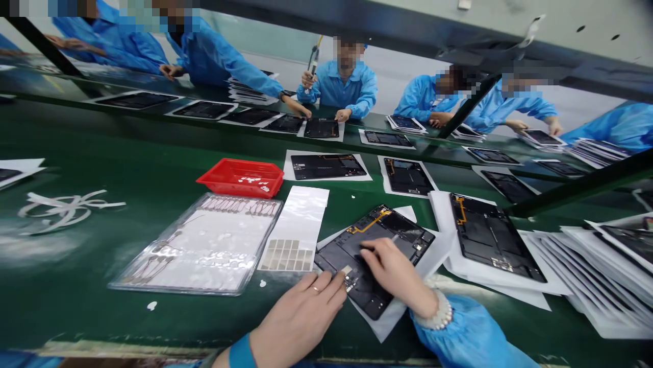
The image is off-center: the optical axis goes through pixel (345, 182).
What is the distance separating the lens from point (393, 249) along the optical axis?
27.0 centimetres

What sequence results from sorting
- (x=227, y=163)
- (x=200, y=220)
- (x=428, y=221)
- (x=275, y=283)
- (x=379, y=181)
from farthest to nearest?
(x=379, y=181) > (x=428, y=221) > (x=227, y=163) > (x=200, y=220) > (x=275, y=283)

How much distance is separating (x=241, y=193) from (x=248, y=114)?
0.68 meters

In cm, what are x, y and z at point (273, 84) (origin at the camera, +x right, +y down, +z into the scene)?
(-34.3, -62.1, 75.8)

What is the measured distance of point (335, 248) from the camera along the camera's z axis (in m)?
0.32

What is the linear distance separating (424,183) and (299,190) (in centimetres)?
43.3

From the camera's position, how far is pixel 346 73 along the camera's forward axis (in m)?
0.96

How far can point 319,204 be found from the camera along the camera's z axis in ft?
1.27

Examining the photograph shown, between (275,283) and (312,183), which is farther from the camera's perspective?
(312,183)

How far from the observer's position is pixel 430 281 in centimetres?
30.5

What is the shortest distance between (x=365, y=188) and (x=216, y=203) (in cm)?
37.2

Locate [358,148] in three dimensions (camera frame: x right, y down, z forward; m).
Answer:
(0.062, -0.210, 0.730)

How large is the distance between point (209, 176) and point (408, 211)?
1.569 feet

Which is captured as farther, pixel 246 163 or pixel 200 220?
pixel 246 163

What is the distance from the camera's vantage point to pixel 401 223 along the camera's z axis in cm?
38.6

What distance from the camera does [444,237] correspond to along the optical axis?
1.180ft

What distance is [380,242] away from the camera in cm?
29.0

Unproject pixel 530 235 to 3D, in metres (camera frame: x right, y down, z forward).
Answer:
(0.459, 0.175, 0.390)

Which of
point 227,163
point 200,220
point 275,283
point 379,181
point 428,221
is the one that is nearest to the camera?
point 275,283

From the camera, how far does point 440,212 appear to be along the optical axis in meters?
0.42

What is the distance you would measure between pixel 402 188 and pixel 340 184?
20.7 cm

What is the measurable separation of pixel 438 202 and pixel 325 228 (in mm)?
327

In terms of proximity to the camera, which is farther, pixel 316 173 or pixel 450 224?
pixel 316 173
